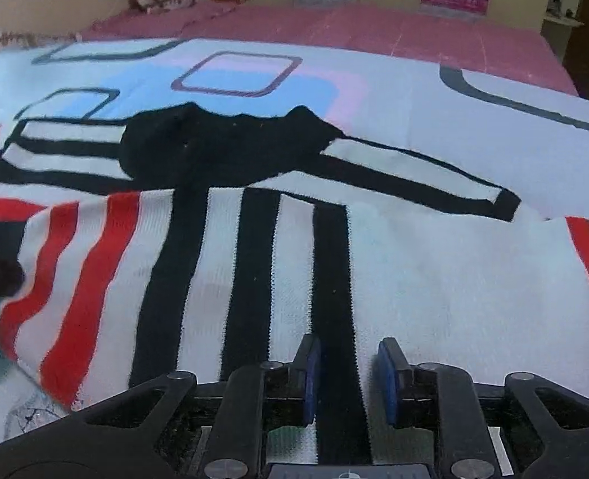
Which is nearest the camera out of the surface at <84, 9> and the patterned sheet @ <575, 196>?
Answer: The patterned sheet @ <575, 196>
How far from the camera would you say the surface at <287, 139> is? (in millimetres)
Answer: 269 millimetres
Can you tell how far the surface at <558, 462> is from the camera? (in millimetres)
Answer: 49 millimetres
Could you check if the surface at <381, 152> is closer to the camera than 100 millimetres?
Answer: Nope
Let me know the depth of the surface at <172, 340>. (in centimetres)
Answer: 15.7 centimetres
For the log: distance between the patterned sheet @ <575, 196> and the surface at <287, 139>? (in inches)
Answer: 7.9 inches
